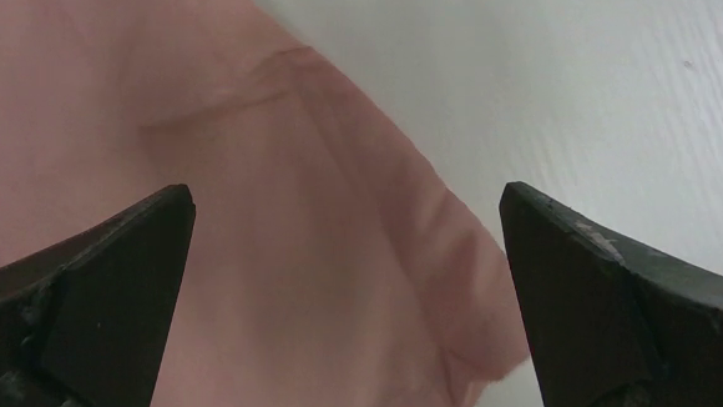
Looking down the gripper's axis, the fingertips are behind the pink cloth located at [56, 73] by 45 mm.
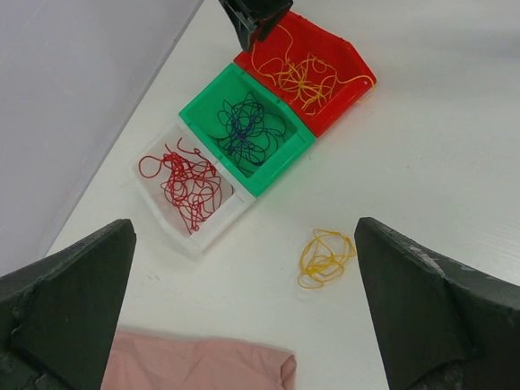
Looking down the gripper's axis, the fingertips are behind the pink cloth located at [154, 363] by 54 mm.
